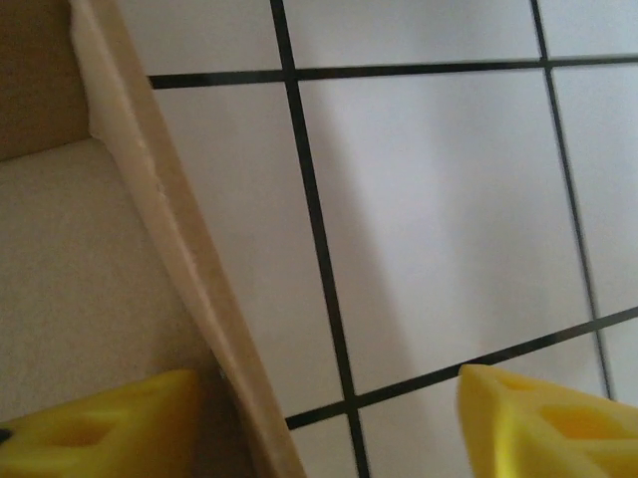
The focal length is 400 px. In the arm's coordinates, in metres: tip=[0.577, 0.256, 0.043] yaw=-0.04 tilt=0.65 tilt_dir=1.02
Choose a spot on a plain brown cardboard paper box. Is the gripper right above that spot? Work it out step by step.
Plain brown cardboard paper box: pixel (96, 309)
Where the gripper would land: (301, 370)
Gap right in the image ≈ -0.053 m
Gap up in the image ≈ 0.020 m
Image right, in the arm's axes = (cos(yaw), sin(yaw)) = (cos(-0.04), sin(-0.04)) = (0.999, -0.040)
Image up, in the arm's axes = (-sin(yaw), cos(yaw)) = (0.040, 0.999)
Move = gap right · image right + gap up · image up = -0.053 · (0.999, -0.040) + 0.020 · (0.040, 0.999) = (-0.052, 0.022) m
Goal = tip + move = (0.577, 0.256) + (-0.052, 0.022) = (0.525, 0.278) m
Distance to move = √((-0.052)² + 0.022²) = 0.056 m
Lined up (within 0.02 m)? 0.056 ≥ 0.02, so no
